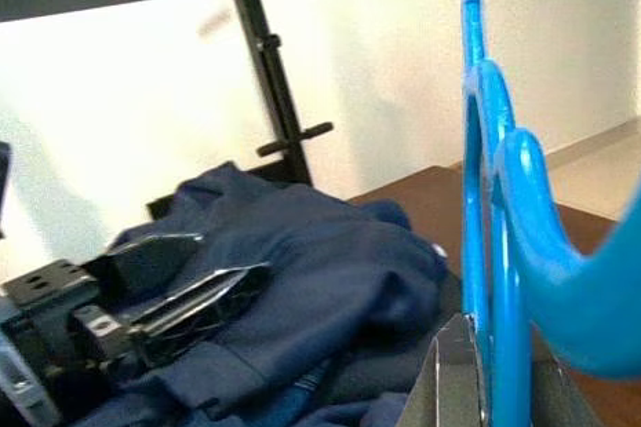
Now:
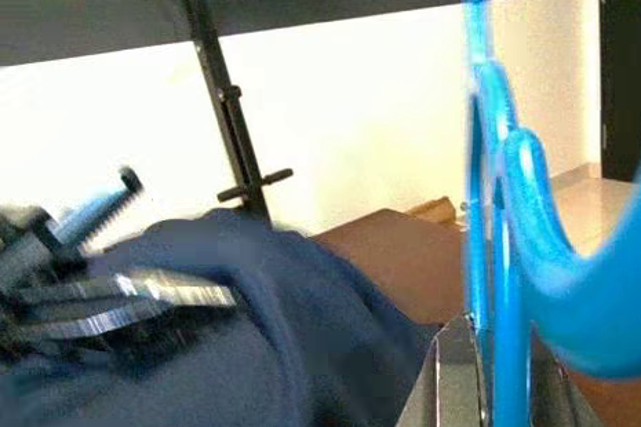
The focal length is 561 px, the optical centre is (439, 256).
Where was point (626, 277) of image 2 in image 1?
on the gripper
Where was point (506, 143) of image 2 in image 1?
on the gripper
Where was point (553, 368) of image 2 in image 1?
on the gripper
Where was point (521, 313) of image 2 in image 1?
on the gripper
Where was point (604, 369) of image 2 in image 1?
on the gripper
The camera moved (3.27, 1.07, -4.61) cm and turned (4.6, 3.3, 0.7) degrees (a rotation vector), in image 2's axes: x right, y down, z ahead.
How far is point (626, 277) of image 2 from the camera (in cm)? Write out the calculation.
In image 1: it moves with the camera, so can't triangulate
Depth by eye ≈ 4.0 cm
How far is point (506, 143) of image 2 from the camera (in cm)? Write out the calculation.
In image 1: it moves with the camera, so can't triangulate
Depth by eye ≈ 6.7 cm
